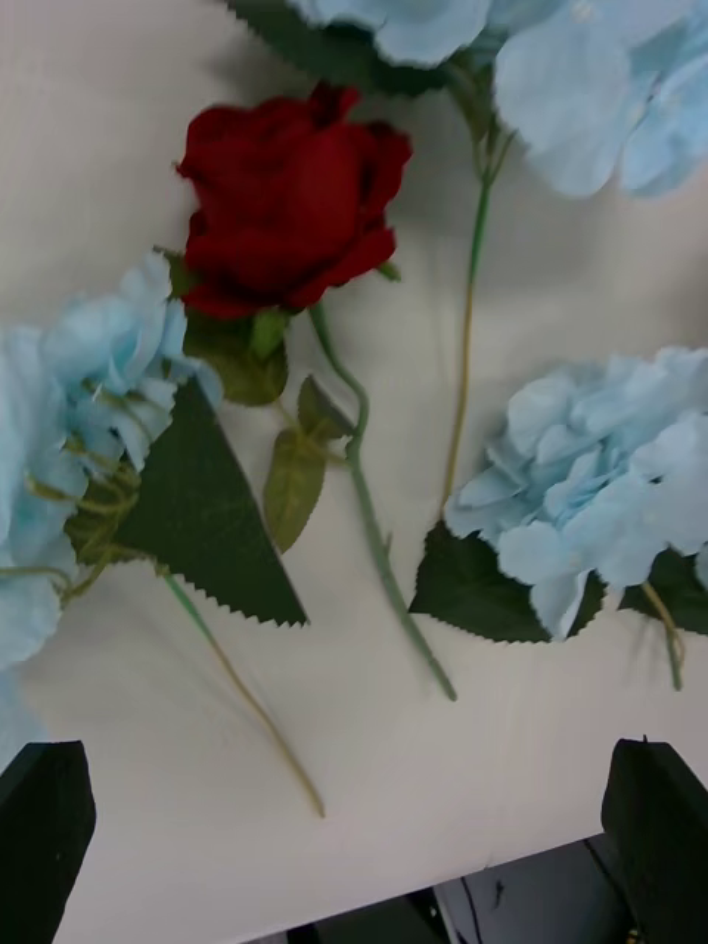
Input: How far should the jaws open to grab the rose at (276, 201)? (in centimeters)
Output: 6.7 centimeters
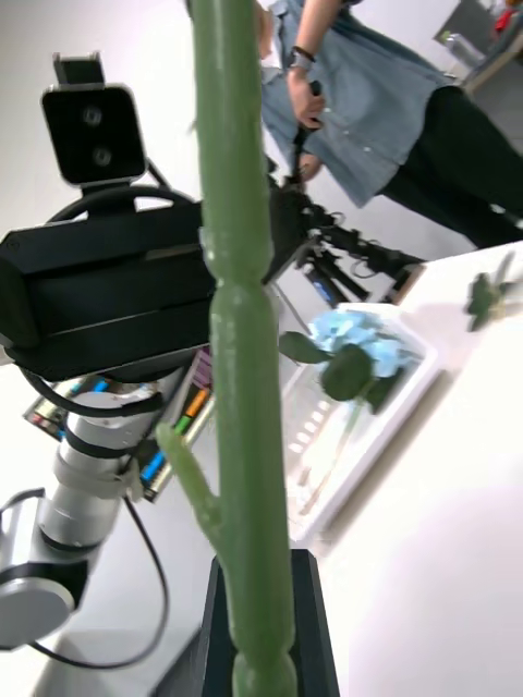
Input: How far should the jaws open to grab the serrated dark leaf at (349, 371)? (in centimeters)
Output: 6.6 centimeters
